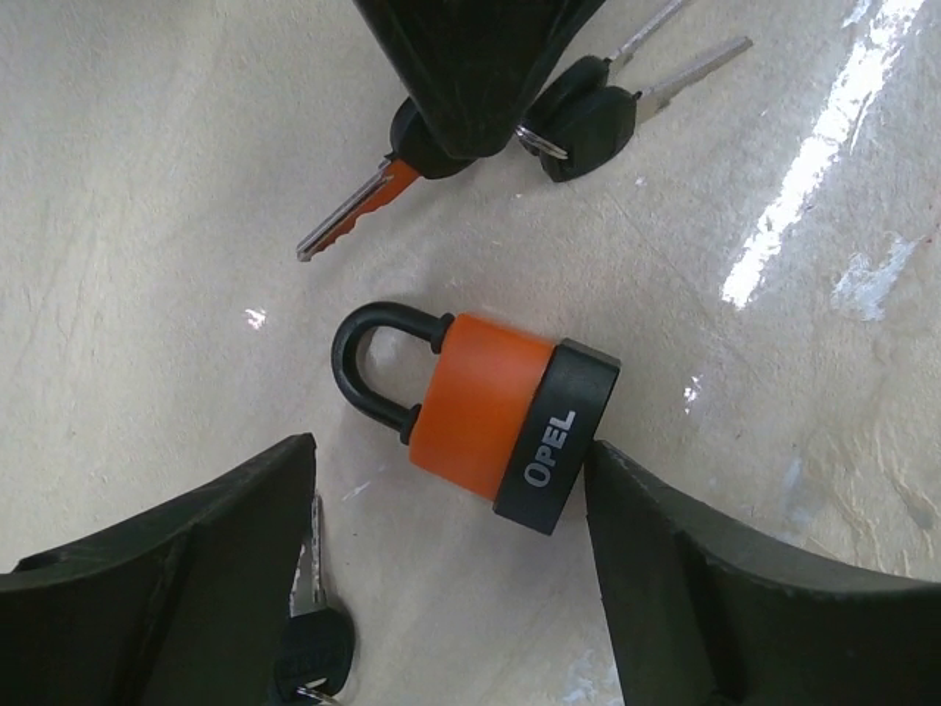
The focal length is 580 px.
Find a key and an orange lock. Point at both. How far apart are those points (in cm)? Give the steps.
Key: pixel (599, 124), depth: about 12.6 cm
Orange lock: pixel (505, 422), depth: about 13.4 cm
Offset across the image: about 7.0 cm
Depth offset = 13.4 - 12.6 = 0.8 cm
Distance = sqrt(offset across the image^2 + depth offset^2) = sqrt(7.0^2 + 0.8^2) = 7.0 cm
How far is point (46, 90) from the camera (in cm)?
16.4
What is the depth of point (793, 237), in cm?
13.6
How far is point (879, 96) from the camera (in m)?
0.128
